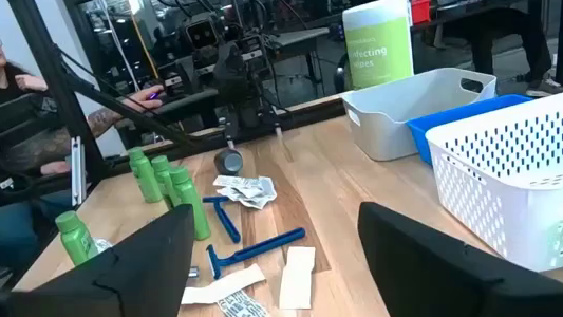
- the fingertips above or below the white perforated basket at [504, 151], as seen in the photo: below
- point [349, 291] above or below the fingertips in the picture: below
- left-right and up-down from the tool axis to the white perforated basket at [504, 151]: 270mm right, then 71mm down
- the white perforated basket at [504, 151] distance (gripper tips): 379mm
